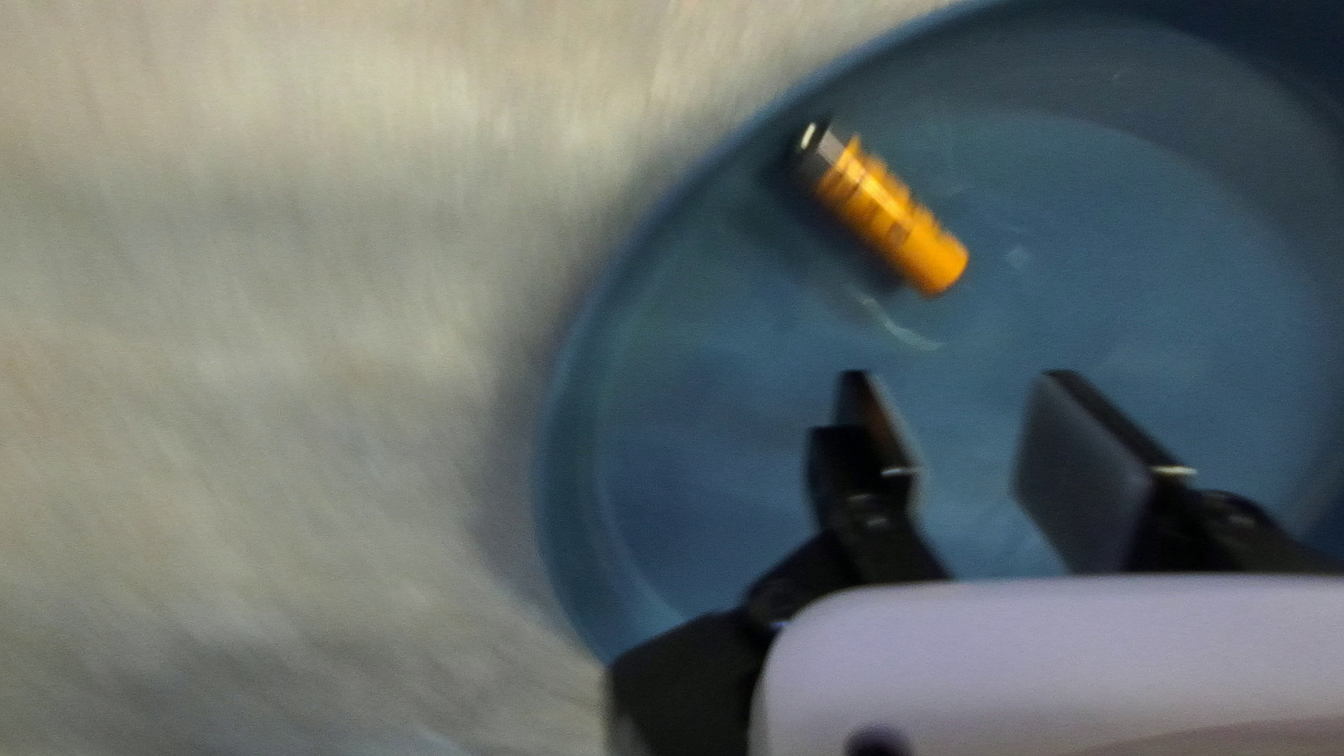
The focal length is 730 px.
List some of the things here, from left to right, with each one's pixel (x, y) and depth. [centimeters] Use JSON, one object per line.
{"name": "orange cylindrical object", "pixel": [873, 202], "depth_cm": 15.7}
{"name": "blue round bowl", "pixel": [1146, 199], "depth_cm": 17.2}

